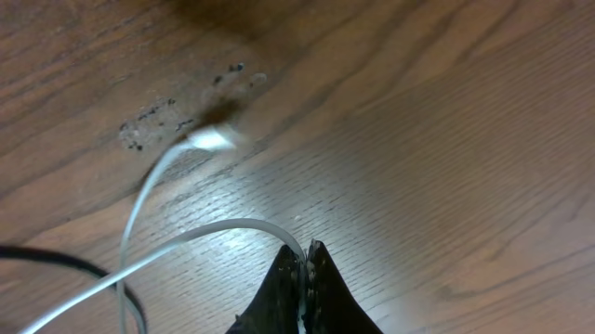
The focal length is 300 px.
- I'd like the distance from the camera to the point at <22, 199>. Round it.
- ~0.16 m
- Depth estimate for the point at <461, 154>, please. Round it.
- ~0.20 m
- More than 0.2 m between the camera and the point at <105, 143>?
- No
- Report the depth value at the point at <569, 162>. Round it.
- ~0.23 m
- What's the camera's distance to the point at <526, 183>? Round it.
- ~0.23 m
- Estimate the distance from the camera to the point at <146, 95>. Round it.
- ~0.15 m
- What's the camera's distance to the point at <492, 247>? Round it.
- ~0.25 m
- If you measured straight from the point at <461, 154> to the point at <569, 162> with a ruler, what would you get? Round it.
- ~0.10 m
